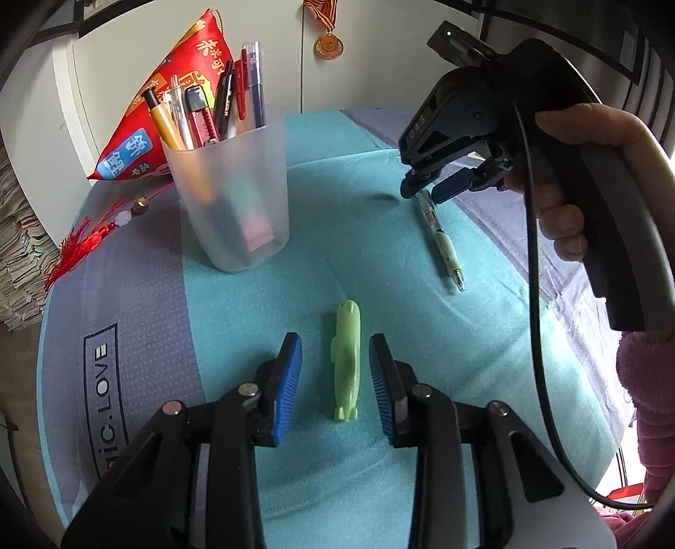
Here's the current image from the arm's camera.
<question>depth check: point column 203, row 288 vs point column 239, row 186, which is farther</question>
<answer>point column 203, row 288</answer>
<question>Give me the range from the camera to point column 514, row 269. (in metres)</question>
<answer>0.188 m</answer>
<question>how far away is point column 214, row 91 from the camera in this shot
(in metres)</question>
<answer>0.176 m</answer>
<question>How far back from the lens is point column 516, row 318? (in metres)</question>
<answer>0.158 m</answer>
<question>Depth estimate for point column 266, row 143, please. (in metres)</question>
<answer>0.114 m</answer>
